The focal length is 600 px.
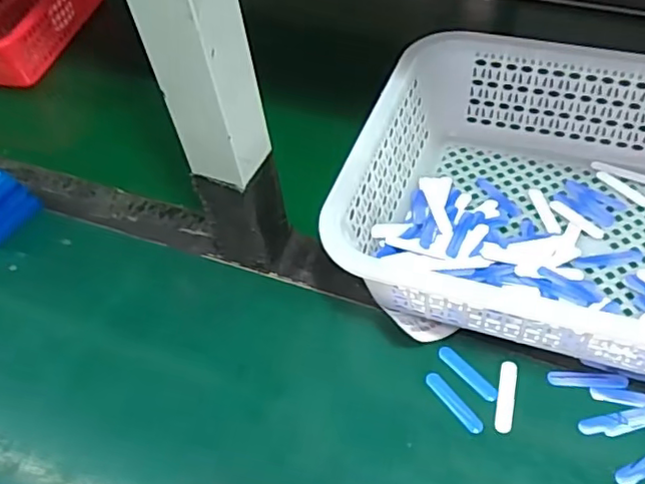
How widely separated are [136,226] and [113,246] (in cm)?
2.5

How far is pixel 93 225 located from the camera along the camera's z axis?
1.727 ft

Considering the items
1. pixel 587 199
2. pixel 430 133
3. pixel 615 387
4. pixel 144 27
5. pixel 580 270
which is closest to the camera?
pixel 144 27

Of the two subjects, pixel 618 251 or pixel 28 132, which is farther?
pixel 28 132

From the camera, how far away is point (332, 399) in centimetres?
39.4

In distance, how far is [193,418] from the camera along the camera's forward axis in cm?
40.2

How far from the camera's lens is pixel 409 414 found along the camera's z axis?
38.0cm

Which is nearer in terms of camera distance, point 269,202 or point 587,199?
point 269,202

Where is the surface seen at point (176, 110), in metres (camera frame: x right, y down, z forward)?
(-0.085, -0.075, 0.374)

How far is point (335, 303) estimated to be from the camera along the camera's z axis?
44.4cm

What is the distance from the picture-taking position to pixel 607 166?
1.656 feet

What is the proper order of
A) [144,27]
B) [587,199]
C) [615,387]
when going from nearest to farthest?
[144,27] → [615,387] → [587,199]

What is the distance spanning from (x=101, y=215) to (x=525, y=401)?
1.243 feet

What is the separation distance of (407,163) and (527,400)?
21.7cm

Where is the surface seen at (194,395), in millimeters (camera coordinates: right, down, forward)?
(-88, 109, 412)

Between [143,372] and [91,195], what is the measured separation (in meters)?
0.195

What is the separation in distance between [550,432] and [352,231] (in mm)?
185

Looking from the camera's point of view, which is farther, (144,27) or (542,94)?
(542,94)

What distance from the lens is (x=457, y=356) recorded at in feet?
1.320

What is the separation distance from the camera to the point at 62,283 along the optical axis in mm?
491

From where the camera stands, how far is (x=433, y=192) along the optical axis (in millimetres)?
501

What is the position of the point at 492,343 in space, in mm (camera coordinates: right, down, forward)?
(120, 72, 406)

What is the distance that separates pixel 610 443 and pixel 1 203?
50.8 centimetres
